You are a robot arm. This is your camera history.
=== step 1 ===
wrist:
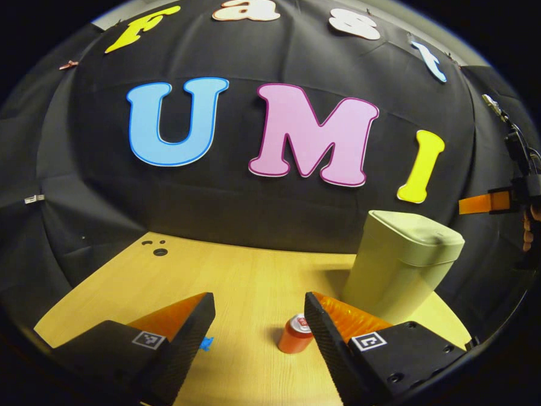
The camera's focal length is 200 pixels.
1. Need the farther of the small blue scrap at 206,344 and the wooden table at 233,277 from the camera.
wooden table
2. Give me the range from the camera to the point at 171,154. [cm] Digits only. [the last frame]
50.8
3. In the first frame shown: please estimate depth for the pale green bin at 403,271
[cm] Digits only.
25.8
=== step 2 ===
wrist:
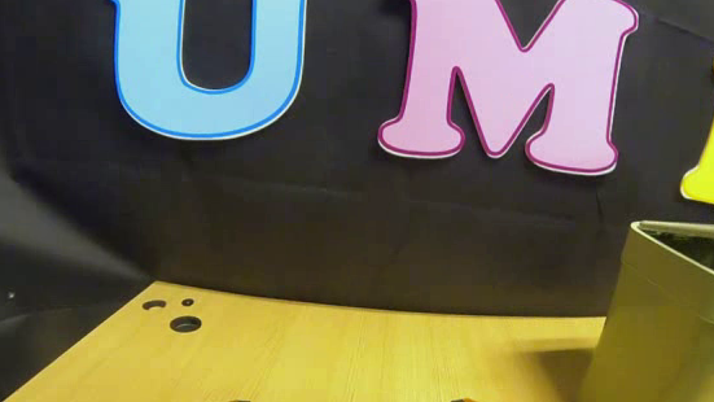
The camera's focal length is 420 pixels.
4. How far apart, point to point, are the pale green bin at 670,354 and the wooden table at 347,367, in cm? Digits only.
41.8
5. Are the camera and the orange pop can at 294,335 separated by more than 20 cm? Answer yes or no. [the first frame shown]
yes
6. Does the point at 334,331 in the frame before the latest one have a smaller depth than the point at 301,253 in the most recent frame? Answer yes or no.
yes
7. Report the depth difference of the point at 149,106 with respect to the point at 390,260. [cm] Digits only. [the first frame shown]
14.9
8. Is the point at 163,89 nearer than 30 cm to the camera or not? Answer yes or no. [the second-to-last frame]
no
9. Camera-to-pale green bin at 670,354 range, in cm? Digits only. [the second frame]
28.5
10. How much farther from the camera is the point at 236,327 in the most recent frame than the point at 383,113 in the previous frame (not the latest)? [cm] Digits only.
16.4
